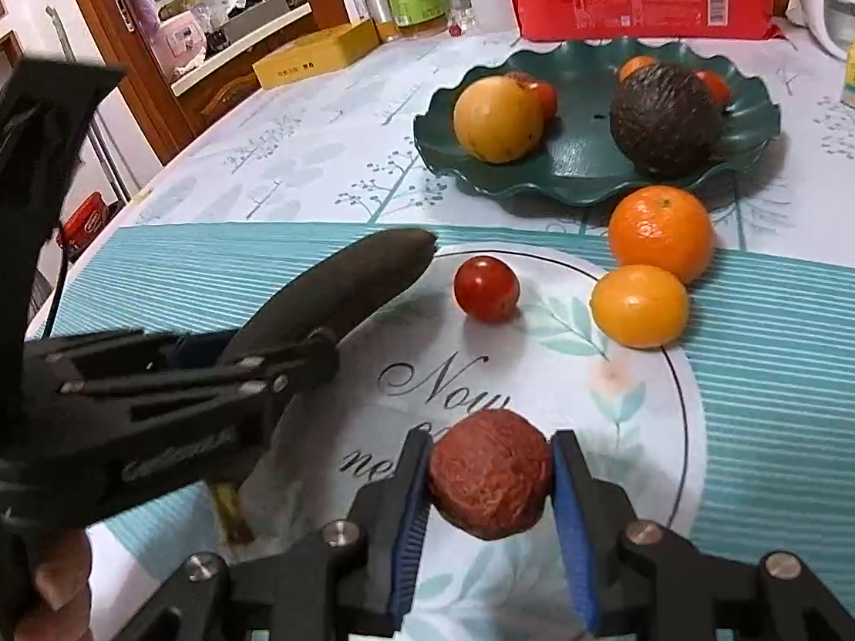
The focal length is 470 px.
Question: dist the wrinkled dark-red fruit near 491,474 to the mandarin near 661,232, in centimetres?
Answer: 11.9 centimetres.

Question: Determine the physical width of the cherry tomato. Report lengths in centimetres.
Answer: 2.8 centimetres.

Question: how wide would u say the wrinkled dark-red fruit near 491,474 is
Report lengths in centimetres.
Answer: 2.9 centimetres.

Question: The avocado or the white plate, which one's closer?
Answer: The white plate.

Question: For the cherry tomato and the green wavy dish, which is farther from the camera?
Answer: The green wavy dish.

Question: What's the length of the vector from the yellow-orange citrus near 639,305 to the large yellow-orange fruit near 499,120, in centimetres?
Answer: 14.9 centimetres.

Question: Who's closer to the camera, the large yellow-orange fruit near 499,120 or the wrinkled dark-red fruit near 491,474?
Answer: The wrinkled dark-red fruit.

